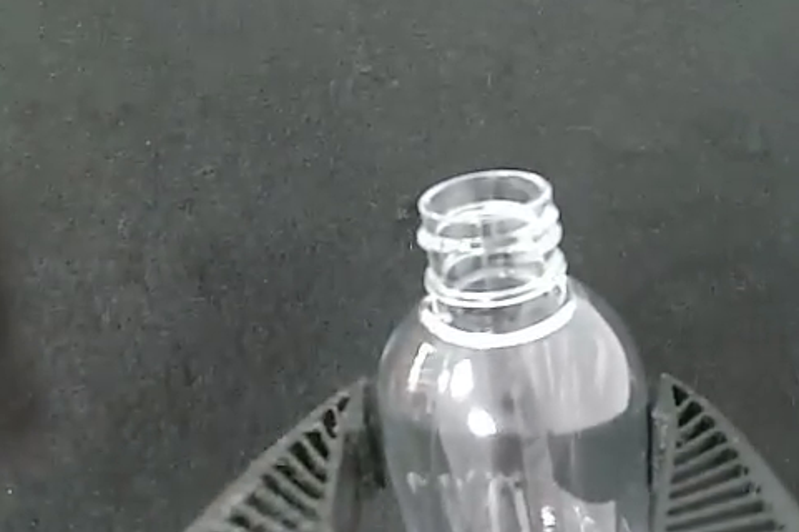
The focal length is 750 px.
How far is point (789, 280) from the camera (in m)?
0.25
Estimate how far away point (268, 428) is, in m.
0.25
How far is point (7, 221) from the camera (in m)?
0.28
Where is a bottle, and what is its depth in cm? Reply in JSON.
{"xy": [514, 411], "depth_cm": 11.1}
